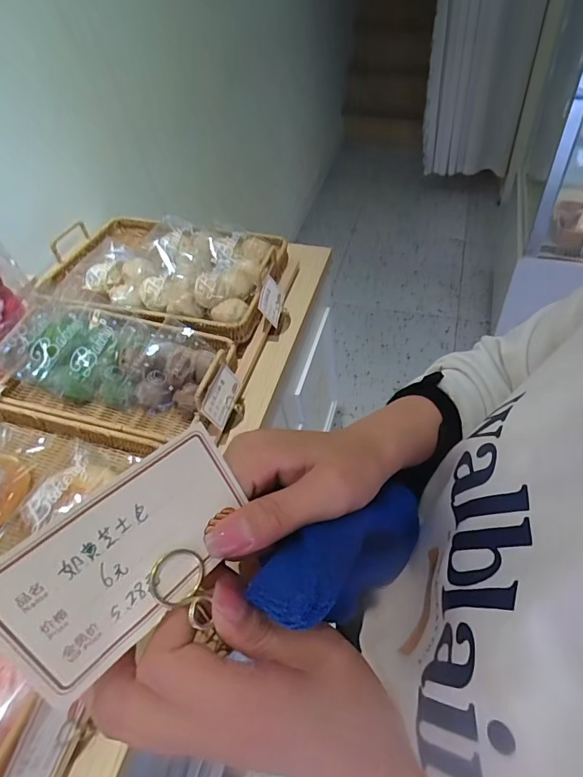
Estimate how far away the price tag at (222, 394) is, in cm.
65.3
